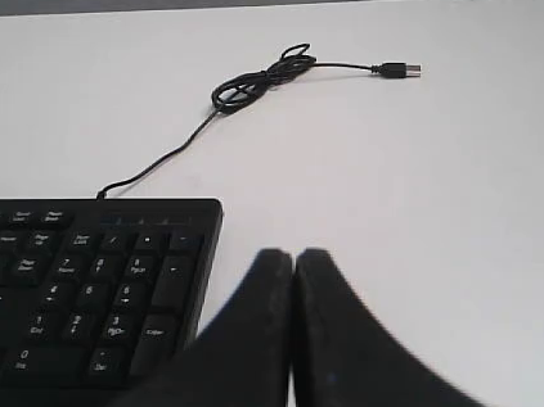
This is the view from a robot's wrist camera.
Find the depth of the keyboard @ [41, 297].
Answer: 0.322 m
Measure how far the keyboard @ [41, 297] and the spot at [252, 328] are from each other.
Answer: 0.261 m
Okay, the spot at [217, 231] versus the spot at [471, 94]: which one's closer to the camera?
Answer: the spot at [217, 231]
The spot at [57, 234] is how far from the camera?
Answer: 0.355 m
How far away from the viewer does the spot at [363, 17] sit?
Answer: 0.618 m
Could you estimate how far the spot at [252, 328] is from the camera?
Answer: 0.088 m
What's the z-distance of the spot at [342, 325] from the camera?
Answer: 0.087 m
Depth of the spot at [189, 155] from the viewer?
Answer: 0.454 m
